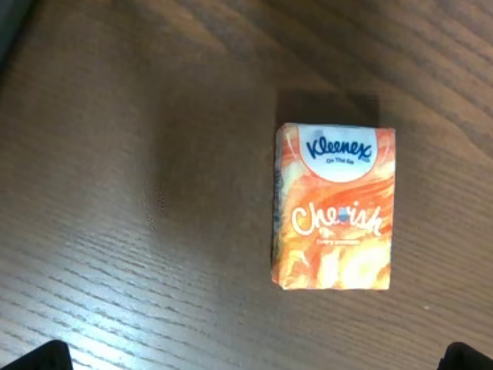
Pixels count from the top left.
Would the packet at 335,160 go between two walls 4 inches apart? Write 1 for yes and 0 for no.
1
